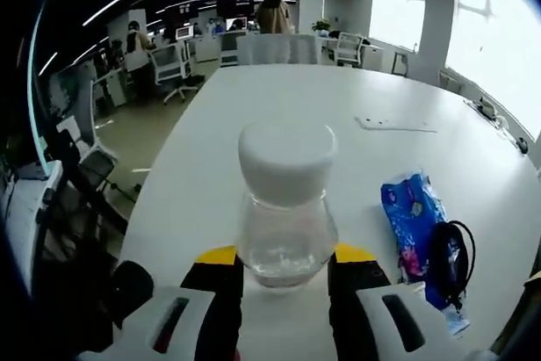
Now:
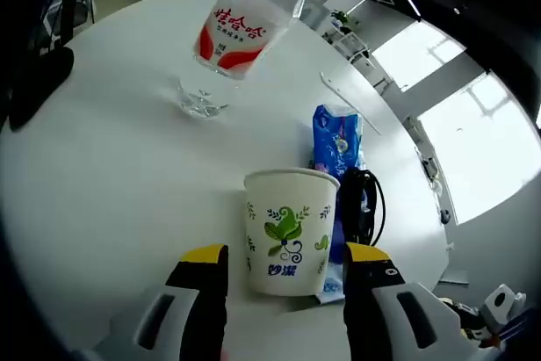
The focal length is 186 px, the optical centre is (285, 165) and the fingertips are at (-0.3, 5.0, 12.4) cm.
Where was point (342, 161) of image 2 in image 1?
[423, 221]
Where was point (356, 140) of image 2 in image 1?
[427, 198]
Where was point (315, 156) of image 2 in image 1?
[398, 237]
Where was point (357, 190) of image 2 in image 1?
[441, 251]
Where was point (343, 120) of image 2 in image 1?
[408, 183]
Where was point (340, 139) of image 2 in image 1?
[413, 204]
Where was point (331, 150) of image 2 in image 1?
[409, 220]
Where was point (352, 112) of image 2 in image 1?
[413, 172]
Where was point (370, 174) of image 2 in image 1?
[451, 222]
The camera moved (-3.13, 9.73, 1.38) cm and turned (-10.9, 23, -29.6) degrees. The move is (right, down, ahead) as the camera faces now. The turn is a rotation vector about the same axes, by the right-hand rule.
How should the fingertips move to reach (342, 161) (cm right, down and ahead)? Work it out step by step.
Match in image 1: (423, 221)
Lens distortion: too large to triangulate
Depth ≈ 22.4 cm
Right of the camera ≈ 7.1 cm
Down from the camera ≈ -0.5 cm
Offset = (right, down, depth) − fingertips = (7.1, -0.5, 22.4) − (-0.3, 5.0, 12.4) = (7.4, -5.5, 10.0) cm
Between the fingers? no
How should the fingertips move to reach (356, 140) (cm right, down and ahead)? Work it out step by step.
Match in image 1: (427, 198)
Lens distortion: too large to triangulate
Depth ≈ 24.1 cm
Right of the camera ≈ 9.7 cm
Down from the camera ≈ -3.3 cm
Offset = (right, down, depth) − fingertips = (9.7, -3.3, 24.1) − (-0.3, 5.0, 12.4) = (10.0, -8.3, 11.7) cm
Between the fingers? no
